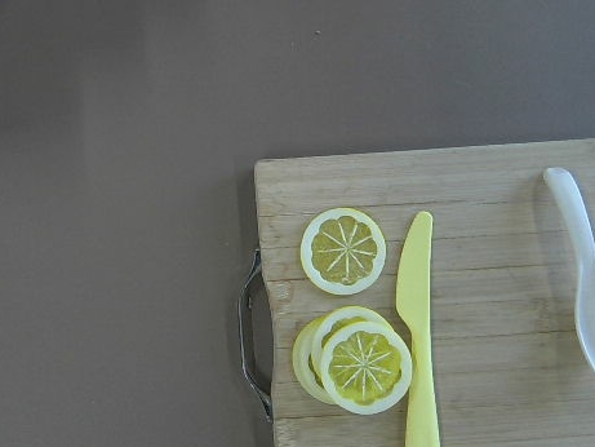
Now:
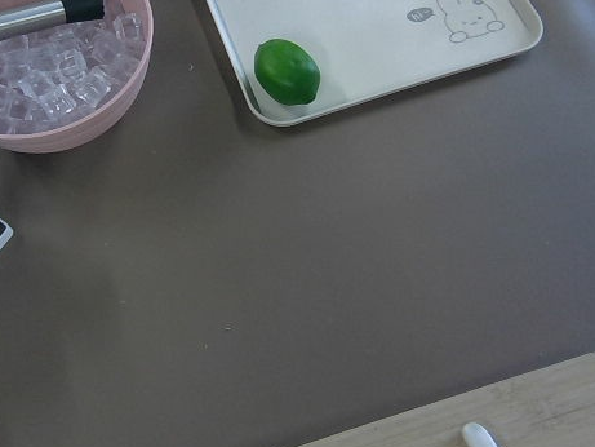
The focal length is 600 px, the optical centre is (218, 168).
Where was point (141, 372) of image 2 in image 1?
[221, 55]
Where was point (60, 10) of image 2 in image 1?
out of view
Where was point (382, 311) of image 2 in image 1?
[488, 48]
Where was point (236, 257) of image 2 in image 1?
out of view
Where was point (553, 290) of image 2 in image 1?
out of view
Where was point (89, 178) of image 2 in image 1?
out of view
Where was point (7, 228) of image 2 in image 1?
out of view
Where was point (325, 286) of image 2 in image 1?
[433, 10]
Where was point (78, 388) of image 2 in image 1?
[154, 57]
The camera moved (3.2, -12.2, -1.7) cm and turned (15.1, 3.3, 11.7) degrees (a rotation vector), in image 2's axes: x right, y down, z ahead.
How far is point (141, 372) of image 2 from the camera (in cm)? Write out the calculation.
In image 1: (221, 55)
Lens distortion: small
With the camera's turn undone = (221, 55) rotated by (-15.1, -3.3, -11.7) degrees = (180, 219)
Shift in y = 219 - 372 = -153 px
Pixels from centre = 219 - 168 = 51 px
Depth = (focal length * move down - pixels from centre * move ahead) / shift = (600 * (-12.2) - 51 * (-1.7)) / (-153) = (-7320 - (-86.7)) / (-153) = -7233.3 / (-153) = 47.3 cm
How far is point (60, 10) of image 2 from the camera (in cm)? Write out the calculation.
In image 1: out of view, so can't triangulate
Depth by eye: about 51.7 cm
